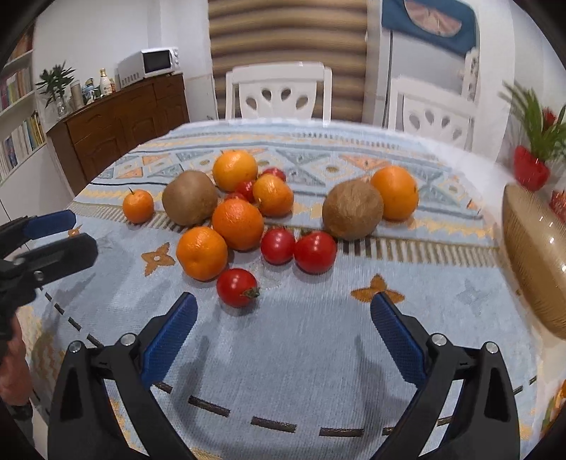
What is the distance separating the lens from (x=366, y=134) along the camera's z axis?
0.43 meters

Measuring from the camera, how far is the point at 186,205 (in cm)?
19.8

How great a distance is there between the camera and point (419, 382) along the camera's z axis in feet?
0.18

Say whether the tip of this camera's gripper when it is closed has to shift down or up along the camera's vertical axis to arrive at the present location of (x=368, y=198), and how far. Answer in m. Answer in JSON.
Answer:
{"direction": "up", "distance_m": 0.066}

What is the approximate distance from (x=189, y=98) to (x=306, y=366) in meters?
2.23

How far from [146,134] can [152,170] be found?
4.236 ft

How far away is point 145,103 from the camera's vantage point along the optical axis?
1093 millimetres

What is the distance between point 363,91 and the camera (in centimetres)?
139.1

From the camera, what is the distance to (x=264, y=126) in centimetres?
46.6

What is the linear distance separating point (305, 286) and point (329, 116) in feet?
2.11

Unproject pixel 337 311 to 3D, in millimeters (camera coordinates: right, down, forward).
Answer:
(39, 56, 148)

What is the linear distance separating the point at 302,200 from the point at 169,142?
38.2 centimetres

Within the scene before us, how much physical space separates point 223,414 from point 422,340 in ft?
0.38

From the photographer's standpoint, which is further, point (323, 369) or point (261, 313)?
point (261, 313)

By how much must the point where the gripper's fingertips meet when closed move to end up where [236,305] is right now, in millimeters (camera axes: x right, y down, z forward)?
(-34, 14, 15)

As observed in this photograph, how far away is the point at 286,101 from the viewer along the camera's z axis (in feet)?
2.10

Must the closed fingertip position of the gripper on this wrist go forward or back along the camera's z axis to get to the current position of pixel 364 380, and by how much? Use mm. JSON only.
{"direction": "back", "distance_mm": 21}

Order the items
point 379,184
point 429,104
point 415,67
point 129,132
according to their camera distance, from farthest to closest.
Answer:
point 129,132 > point 415,67 > point 429,104 > point 379,184

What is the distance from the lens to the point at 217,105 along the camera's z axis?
169.1 cm

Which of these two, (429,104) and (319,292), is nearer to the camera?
(319,292)

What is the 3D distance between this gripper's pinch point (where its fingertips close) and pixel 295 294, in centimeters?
3.4

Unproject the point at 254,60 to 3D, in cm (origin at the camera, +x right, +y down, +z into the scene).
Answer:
(-23.3, -141.6, 136.8)

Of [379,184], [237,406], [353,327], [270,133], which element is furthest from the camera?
[270,133]

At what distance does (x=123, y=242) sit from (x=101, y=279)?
53 millimetres

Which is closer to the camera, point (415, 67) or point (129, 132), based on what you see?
point (415, 67)

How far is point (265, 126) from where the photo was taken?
0.47 metres

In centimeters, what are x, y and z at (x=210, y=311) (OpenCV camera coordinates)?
(-5.4, 5.9, 15.0)
